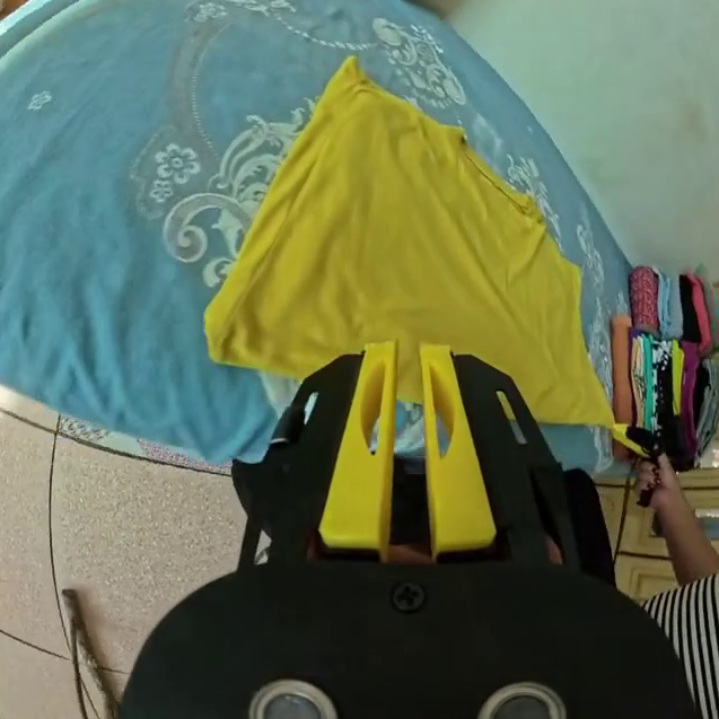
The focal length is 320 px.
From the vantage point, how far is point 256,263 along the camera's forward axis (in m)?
0.28

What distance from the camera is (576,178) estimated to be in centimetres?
100.2

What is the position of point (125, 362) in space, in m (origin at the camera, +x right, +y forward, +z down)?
(-0.194, 0.225, 0.003)

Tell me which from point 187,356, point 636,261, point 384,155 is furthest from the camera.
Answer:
point 636,261

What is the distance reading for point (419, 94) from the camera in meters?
0.49

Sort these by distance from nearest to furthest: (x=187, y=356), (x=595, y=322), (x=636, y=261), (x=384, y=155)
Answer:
(x=187, y=356) < (x=384, y=155) < (x=595, y=322) < (x=636, y=261)

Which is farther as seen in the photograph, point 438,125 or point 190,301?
point 438,125

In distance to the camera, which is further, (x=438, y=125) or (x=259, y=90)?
(x=438, y=125)

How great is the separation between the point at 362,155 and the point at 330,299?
214 millimetres

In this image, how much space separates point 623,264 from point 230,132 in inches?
71.97

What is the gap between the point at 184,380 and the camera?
0.25 m

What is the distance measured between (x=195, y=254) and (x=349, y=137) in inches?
9.86

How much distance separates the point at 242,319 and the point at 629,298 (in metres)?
1.76

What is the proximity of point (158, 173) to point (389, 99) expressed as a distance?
37.3 centimetres

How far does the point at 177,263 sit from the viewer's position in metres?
0.26

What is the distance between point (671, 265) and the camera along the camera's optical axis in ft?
3.97

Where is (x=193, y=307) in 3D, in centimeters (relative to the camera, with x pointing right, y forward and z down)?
(-14.9, 26.2, -4.5)

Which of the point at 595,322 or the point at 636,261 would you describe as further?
the point at 636,261

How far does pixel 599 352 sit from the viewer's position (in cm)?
81.5

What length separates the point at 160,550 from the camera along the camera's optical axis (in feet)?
2.38

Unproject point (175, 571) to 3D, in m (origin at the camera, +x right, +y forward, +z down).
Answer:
(-0.567, 0.735, 0.615)

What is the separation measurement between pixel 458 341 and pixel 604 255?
46.15 inches

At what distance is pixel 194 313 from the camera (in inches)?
10.31
